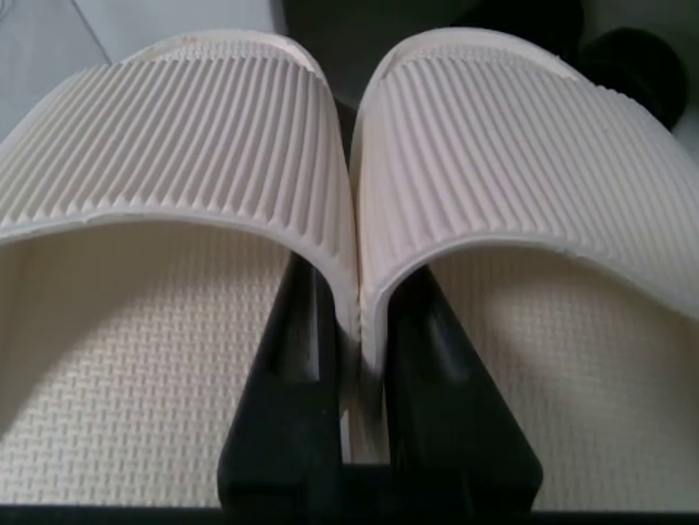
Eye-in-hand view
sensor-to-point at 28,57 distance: 38.7 inches.
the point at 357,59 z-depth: 17.8 inches.
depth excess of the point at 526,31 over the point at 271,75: 11.8 inches.
